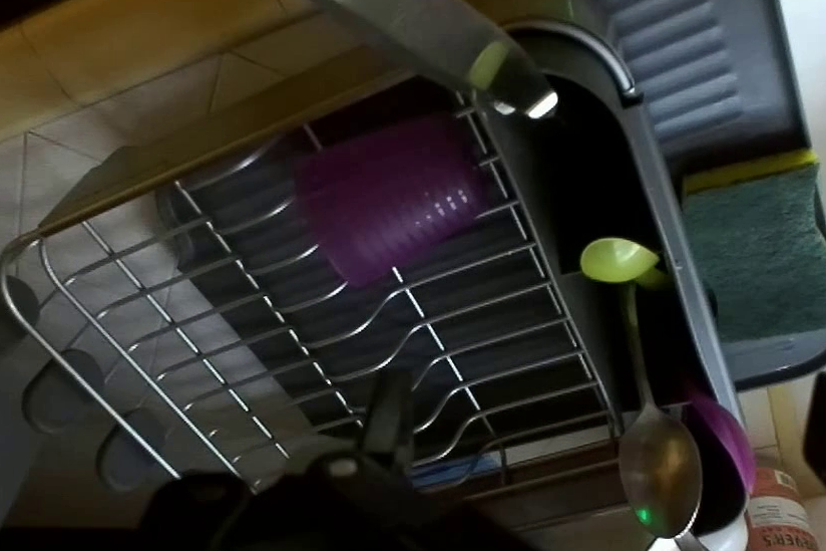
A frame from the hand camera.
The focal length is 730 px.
**Question:** Taking the top-left corner as the origin, which would have the minimum y pixel coordinate, the metal spoon @ (x=660, y=467) or the yellow-green spoon @ (x=615, y=261)?
**Answer:** the yellow-green spoon

**Question:** A curtain drawn sideways across the camera's view hides the purple cup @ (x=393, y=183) sooner than the metal spoon @ (x=660, y=467). Was it drawn from the right or left?
**Answer:** left

**Question:** To make the purple cup's bounding box enclose the metal spoon @ (x=660, y=467) as well, do you extend it on the right or left side?
**Answer:** right

**Question:** A puck slides from the yellow-green spoon @ (x=615, y=261) horizontally toward the left border of the image. Will it go over the image's central vertical line?
**Answer:** yes

**Question:** Ranking the objects by how close they appear to the image's bottom edge, closest first, does the metal spoon @ (x=660, y=467) rank above the purple cup?
**Answer:** yes

